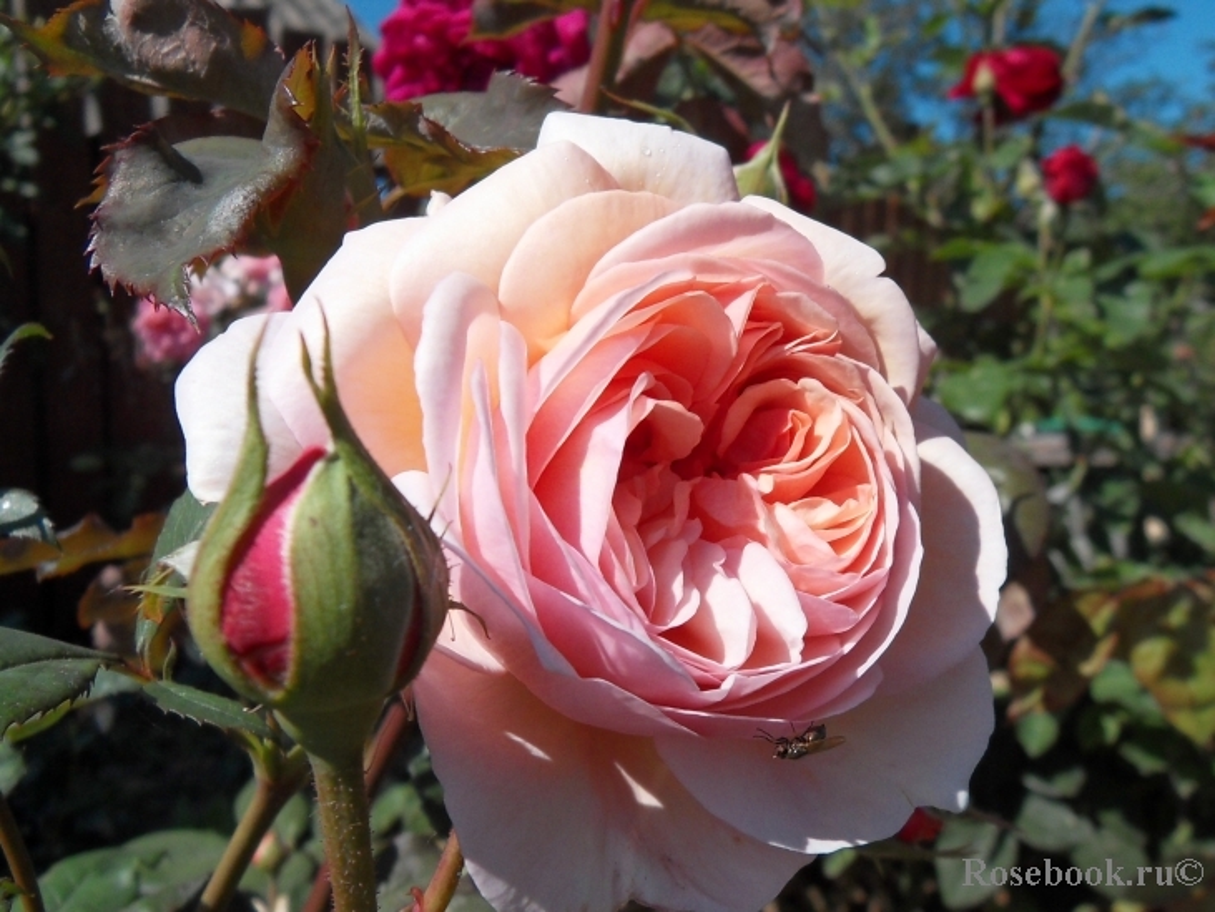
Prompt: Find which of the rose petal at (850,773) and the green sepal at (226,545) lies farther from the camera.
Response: the rose petal

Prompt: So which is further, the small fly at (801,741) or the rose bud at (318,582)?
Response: the small fly

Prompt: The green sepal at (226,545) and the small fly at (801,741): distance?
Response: around 6.5 cm

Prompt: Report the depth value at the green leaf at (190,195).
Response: around 15.4 cm

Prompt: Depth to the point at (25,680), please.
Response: around 15.2 cm

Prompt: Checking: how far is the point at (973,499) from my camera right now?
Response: around 15.9 cm

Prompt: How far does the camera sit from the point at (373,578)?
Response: around 11.8 cm

